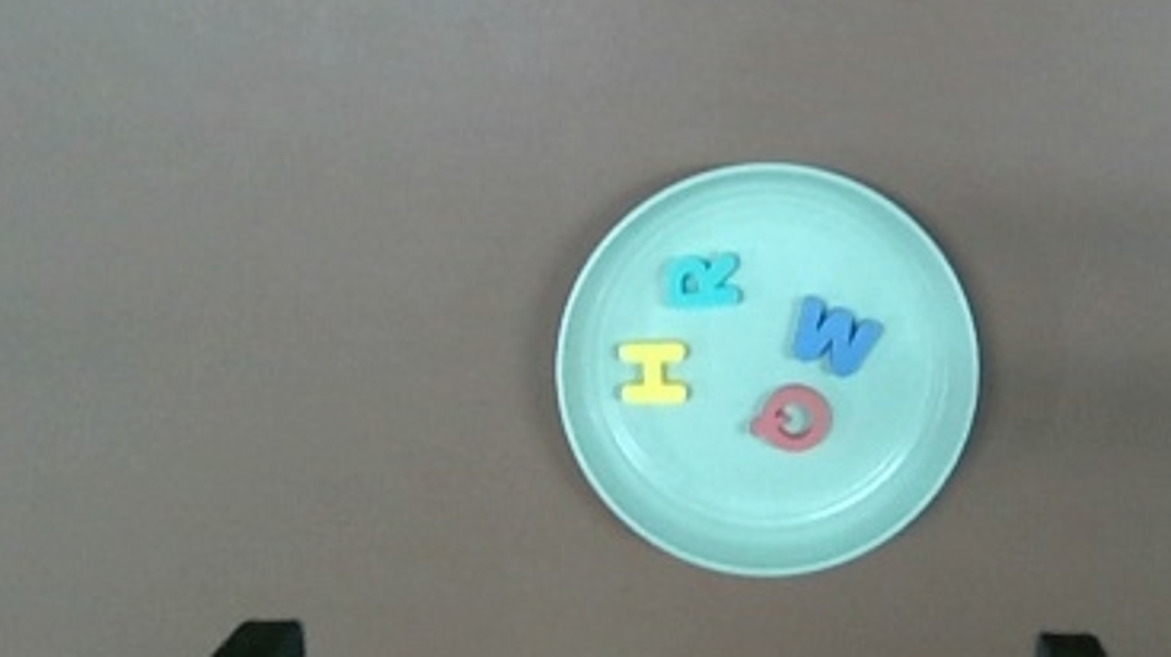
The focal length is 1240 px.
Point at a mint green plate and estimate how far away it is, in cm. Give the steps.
Pixel: (745, 486)
Edge pixels: (622, 223), (915, 516)
Span in the image = sqrt((915 - 622)**2 + (516 - 223)**2) = 414 px
True span ~ 19.9 cm
Distance from the camera = focal length * true span / span in the image = 1240 * 19.9 / 414 = 59.6 cm
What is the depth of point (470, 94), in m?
0.594
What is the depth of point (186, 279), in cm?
60.3
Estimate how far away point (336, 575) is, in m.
0.623
